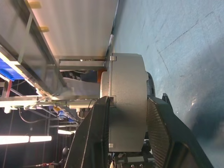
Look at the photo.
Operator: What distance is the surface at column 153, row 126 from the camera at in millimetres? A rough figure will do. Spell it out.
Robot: seventy-eight millimetres
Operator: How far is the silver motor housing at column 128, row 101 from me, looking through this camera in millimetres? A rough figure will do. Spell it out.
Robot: ninety millimetres
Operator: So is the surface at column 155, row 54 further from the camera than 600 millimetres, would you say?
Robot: nope
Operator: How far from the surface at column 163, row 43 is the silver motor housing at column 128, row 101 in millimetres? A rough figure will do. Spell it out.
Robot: one hundred eighty-four millimetres
